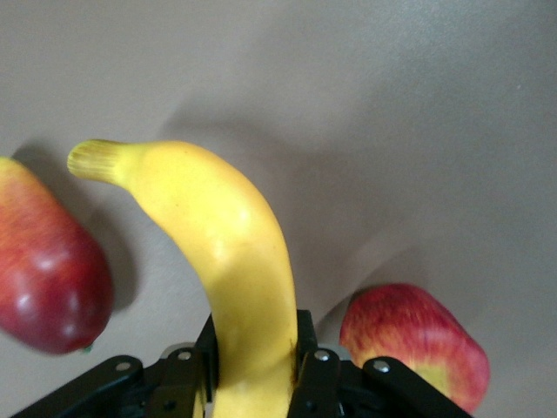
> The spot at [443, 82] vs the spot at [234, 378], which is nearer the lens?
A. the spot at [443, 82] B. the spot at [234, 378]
B. the spot at [234, 378]
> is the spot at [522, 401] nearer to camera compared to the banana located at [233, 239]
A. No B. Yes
A. No
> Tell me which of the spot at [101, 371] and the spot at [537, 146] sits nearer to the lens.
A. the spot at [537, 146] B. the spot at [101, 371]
B. the spot at [101, 371]
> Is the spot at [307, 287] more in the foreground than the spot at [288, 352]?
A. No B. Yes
A. No
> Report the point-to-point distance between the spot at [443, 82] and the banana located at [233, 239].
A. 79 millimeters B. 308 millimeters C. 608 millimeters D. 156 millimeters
D. 156 millimeters
